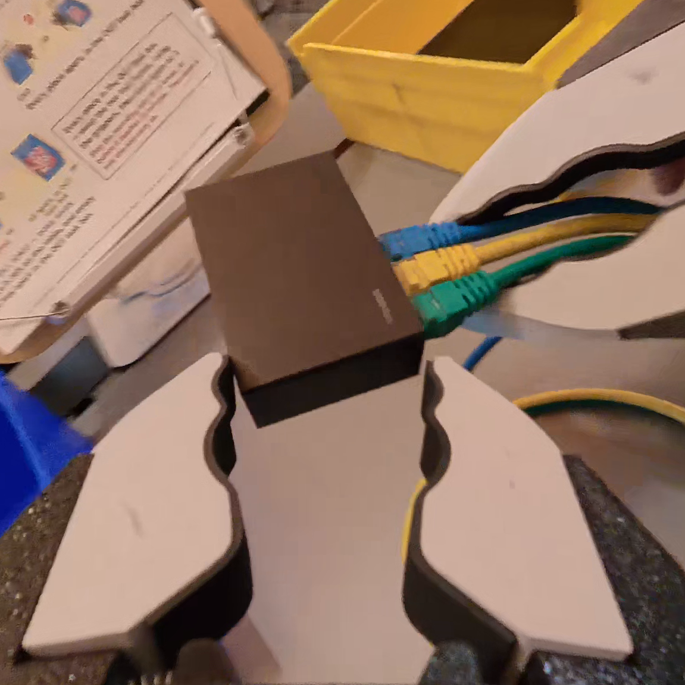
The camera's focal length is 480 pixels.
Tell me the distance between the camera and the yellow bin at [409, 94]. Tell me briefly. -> About 0.383 m.
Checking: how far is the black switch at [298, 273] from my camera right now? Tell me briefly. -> About 0.144 m from the camera.
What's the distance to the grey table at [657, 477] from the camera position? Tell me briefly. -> Approximately 0.224 m.
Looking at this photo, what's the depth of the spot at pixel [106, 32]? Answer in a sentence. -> That's 0.371 m.
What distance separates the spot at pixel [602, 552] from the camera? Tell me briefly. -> Estimated at 0.069 m.
